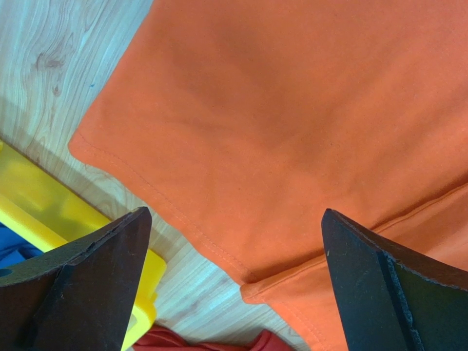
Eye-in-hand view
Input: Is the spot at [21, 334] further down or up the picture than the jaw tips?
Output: down
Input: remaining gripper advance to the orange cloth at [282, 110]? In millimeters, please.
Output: 77
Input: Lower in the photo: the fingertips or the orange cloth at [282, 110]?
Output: the fingertips
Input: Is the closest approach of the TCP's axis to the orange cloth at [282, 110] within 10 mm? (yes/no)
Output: no
